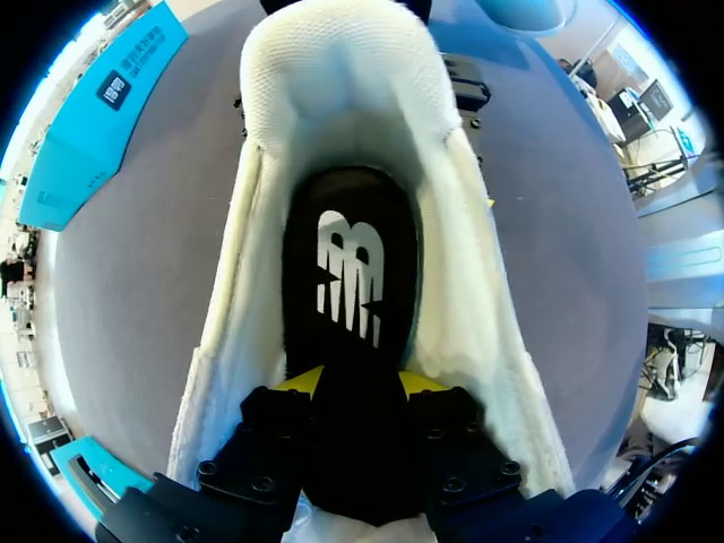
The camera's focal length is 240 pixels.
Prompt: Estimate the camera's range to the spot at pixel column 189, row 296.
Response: The camera sees the spot at pixel column 189, row 296 at a depth of 14.2 centimetres.

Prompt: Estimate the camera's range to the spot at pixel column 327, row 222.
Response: The camera sees the spot at pixel column 327, row 222 at a depth of 9.8 centimetres.

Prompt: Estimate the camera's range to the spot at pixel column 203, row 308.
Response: The camera sees the spot at pixel column 203, row 308 at a depth of 14.1 centimetres.

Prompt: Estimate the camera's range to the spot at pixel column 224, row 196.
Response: The camera sees the spot at pixel column 224, row 196 at a depth of 14.6 centimetres.

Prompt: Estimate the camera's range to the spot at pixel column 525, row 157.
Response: The camera sees the spot at pixel column 525, row 157 at a depth of 14.2 centimetres.

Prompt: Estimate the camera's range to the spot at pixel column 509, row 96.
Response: The camera sees the spot at pixel column 509, row 96 at a depth of 14.7 centimetres.

